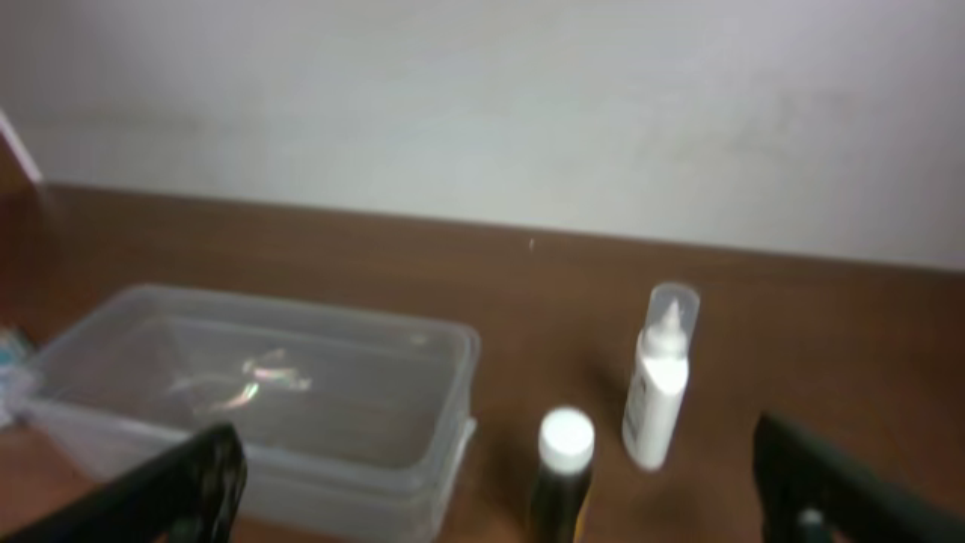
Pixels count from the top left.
| fingertips nearer the white cap at column 567, row 427 or the white spray bottle | The white cap. |
